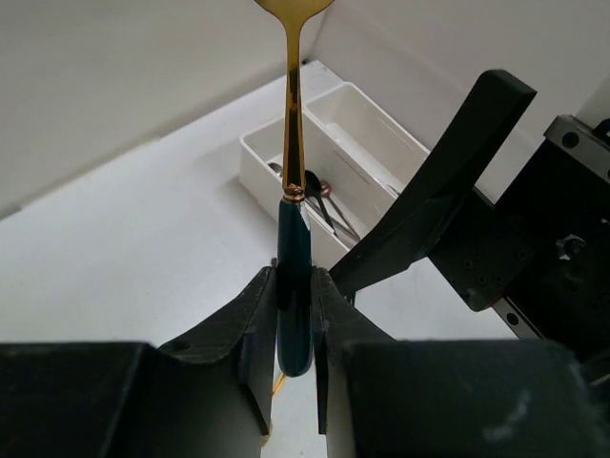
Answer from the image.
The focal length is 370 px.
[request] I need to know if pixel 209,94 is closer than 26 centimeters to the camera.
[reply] Nope
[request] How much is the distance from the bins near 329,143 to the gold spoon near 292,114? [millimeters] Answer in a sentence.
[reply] The estimated distance from the gold spoon near 292,114 to the bins near 329,143 is 503 millimeters.
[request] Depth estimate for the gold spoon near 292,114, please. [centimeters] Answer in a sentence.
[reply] The range from the camera to the gold spoon near 292,114 is 12.1 centimeters.
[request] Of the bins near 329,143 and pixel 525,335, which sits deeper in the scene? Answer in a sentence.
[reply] Measured from the camera, the farther of the bins near 329,143 and pixel 525,335 is the bins near 329,143.
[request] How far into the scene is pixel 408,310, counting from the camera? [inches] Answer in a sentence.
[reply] The distance from the camera to pixel 408,310 is 23.6 inches.
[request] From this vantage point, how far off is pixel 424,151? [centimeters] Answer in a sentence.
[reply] Seen from the camera, pixel 424,151 lies at a depth of 67.3 centimeters.
